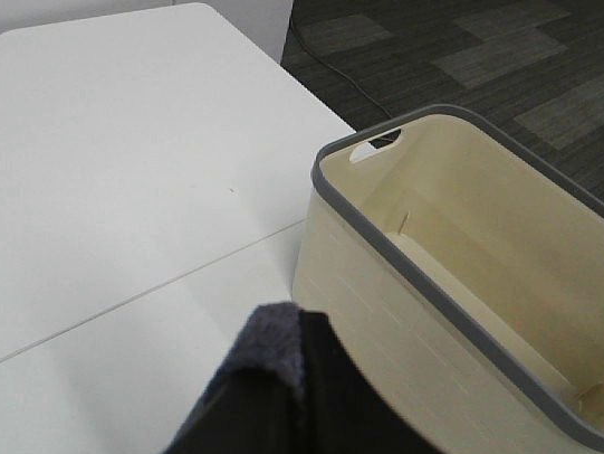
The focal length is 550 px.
- Range to the spot seen at [271, 339]? I need it in cm. Roughly is fine. Reply in plain English.
- I'd say 10 cm.
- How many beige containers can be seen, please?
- Just one
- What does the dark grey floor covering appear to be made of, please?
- The floor covering appears to be made of carpet.
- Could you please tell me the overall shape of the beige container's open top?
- Rectangular with rounded corners
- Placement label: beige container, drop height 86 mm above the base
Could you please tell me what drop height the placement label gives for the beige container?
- The label gives a drop height of 86 mm.
